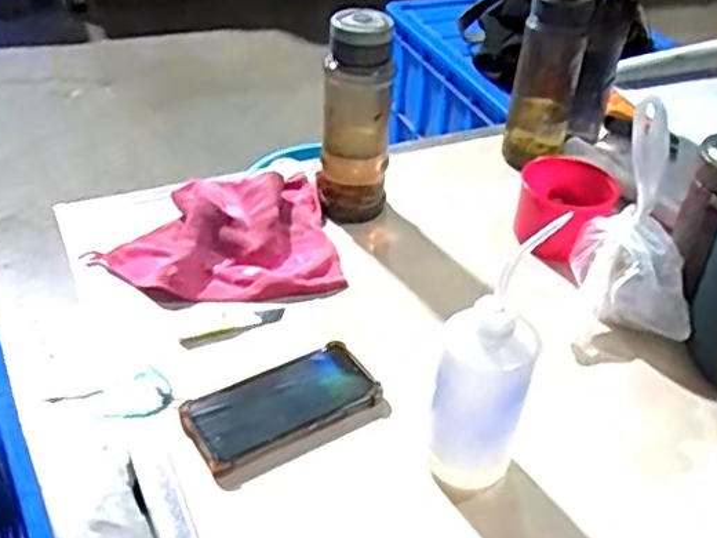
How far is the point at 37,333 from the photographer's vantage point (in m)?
1.451

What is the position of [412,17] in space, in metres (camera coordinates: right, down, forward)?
(0.116, -0.536, 1.701)

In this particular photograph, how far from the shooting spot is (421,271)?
0.897 metres

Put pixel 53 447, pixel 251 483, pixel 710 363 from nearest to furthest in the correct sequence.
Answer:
1. pixel 251 483
2. pixel 710 363
3. pixel 53 447

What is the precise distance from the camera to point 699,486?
2.092 feet

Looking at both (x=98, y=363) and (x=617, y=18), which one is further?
(x=98, y=363)

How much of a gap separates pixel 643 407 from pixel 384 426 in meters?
0.231

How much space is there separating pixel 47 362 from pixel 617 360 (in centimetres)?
100.5

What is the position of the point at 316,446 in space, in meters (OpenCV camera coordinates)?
(-0.035, 0.145, 0.657)

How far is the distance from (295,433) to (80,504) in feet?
2.116

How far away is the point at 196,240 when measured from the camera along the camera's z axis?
2.712 feet

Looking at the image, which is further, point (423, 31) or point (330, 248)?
point (423, 31)

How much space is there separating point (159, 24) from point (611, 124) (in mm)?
1897

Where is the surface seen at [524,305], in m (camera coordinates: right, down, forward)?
(0.159, 0.035, 0.763)

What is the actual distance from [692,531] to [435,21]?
130.4cm

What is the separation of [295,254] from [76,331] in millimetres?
742

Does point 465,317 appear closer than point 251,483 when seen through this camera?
Yes

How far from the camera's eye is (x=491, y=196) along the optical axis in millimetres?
1021

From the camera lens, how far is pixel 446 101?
1.613 meters

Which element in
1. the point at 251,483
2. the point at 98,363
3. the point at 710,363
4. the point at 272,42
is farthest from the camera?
the point at 272,42

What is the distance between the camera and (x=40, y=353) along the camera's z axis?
4.610 feet

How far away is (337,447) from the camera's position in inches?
25.87

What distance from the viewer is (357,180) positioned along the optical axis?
902mm
